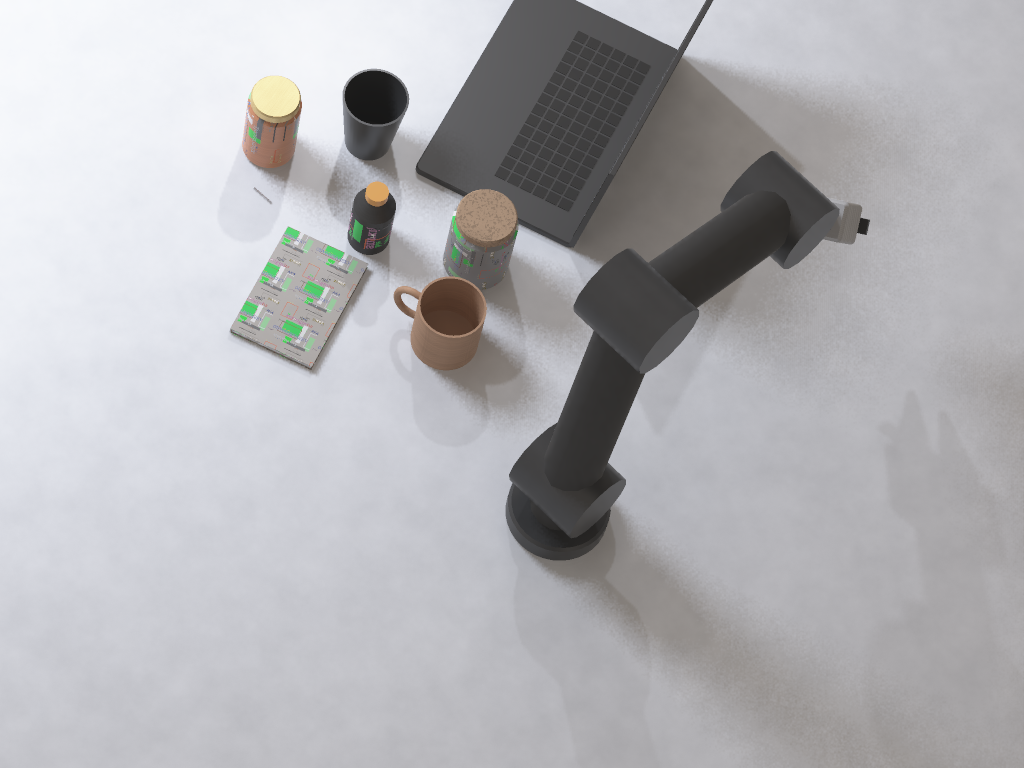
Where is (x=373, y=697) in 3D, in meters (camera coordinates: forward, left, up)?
(5.227, 0.174, -0.394)

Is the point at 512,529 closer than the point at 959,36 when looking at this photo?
Yes

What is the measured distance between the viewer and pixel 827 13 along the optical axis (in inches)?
227.40

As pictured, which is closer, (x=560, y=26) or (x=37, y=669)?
(x=37, y=669)

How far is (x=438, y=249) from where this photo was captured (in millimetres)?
5529

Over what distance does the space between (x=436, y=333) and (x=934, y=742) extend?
82.6 centimetres

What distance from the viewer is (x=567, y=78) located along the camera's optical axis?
18.566 feet

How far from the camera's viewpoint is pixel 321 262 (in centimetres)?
548.5

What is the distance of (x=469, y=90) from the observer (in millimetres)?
5632

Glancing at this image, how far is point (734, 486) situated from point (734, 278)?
457mm

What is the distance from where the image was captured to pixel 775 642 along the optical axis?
17.495 ft

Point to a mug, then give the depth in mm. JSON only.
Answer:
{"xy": [445, 321], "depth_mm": 5477}

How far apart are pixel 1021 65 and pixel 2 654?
1.66 m

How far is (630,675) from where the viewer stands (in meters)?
5.29

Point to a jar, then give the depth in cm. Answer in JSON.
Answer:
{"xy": [481, 238], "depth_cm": 539.4}

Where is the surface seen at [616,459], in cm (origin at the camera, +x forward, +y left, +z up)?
(542.2, -13.6, -9.9)

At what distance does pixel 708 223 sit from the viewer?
16.651 ft

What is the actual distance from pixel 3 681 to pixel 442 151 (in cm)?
96.2
